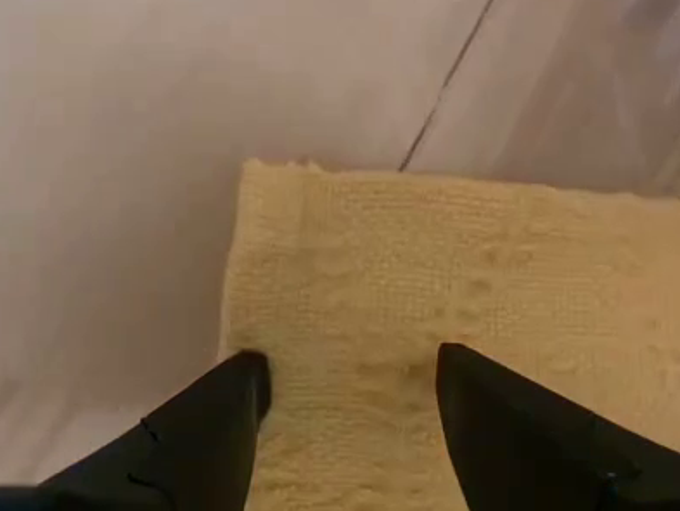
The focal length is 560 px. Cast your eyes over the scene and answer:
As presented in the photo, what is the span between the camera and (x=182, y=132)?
0.09 metres

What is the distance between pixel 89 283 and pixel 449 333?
70 mm

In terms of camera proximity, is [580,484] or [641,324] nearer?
[580,484]

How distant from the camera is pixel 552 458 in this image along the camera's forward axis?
0.07 m

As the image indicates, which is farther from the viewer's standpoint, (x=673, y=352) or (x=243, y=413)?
(x=673, y=352)

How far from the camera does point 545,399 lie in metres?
0.08

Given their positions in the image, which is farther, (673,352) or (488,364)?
(673,352)

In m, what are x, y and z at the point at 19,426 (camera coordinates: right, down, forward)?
(-0.059, 0.031, 0.096)

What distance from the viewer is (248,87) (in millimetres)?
92

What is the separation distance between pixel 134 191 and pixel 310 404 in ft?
0.17

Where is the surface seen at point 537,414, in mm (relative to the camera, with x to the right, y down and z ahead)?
(27, 22, 78)

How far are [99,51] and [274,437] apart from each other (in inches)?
3.00

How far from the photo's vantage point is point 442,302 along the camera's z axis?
0.11 m

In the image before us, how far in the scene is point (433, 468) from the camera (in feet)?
0.40

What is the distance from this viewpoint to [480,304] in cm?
11.5

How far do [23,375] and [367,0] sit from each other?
3.44 inches

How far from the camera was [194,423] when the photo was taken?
0.232 ft

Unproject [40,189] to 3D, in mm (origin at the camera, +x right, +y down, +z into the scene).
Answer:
(-48, -11, 87)

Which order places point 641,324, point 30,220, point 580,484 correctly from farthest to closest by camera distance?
point 641,324
point 30,220
point 580,484

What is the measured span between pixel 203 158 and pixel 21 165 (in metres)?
0.03

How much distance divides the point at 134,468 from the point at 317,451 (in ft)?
0.20

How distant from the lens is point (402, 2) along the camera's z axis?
0.10m

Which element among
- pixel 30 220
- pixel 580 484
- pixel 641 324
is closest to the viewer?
pixel 580 484
